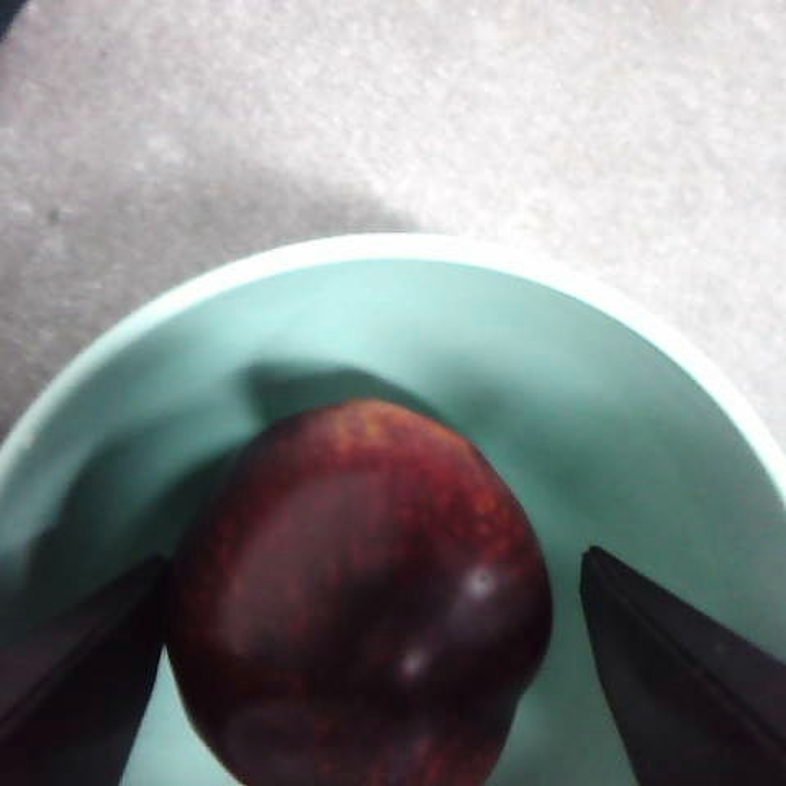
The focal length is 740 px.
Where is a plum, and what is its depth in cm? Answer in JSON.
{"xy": [359, 596], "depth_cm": 9.8}
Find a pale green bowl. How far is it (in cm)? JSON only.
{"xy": [383, 249], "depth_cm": 9.9}
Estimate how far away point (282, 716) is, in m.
0.10
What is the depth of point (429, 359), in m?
0.14
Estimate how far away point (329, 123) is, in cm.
15.9
